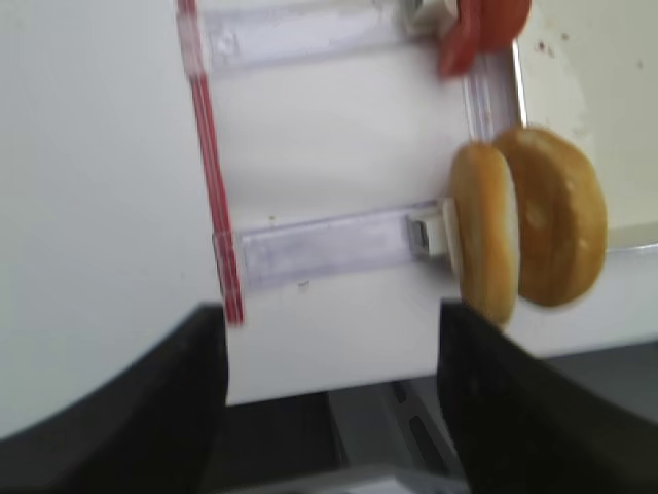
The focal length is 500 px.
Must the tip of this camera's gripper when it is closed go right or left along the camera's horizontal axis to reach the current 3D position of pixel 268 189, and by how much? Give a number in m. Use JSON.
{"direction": "left", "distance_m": 0.039}

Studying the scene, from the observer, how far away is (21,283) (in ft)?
1.014

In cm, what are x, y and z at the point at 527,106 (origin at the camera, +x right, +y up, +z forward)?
(12.2, 7.1, 31.2)

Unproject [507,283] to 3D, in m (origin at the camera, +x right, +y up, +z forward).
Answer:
(0.077, -0.027, 0.221)

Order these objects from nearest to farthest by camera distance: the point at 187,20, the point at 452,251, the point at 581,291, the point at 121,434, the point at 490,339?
1. the point at 121,434
2. the point at 490,339
3. the point at 581,291
4. the point at 452,251
5. the point at 187,20

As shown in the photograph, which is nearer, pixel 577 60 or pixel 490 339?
pixel 490 339

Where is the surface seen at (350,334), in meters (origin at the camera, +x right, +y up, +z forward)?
(0.012, -0.071, 0.319)

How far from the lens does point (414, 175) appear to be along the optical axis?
12.35 inches

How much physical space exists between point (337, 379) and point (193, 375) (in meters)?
0.238

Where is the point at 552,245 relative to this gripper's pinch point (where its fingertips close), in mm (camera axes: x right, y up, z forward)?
(104, 17, 118)

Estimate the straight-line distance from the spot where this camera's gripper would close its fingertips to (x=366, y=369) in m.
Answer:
0.212

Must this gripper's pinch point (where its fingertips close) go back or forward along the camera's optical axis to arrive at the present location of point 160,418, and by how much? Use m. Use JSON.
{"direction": "back", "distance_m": 0.042}

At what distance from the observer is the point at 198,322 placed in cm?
10.4

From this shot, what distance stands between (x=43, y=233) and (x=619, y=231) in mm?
355

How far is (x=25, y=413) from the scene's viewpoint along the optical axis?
314 millimetres

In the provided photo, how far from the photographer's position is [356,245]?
0.315 m

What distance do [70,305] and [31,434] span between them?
0.899 ft

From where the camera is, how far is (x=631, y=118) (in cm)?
31.5

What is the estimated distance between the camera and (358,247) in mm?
315

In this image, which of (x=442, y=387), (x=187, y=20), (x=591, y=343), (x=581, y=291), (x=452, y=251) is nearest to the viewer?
(x=442, y=387)

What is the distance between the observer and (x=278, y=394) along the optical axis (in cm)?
32.1

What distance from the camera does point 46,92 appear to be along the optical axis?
0.994 ft

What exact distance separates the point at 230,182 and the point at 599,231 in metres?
0.201

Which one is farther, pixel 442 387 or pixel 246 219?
pixel 246 219

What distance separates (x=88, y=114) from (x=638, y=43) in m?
0.337

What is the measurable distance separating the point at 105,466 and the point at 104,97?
288mm

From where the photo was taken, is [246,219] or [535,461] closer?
[535,461]
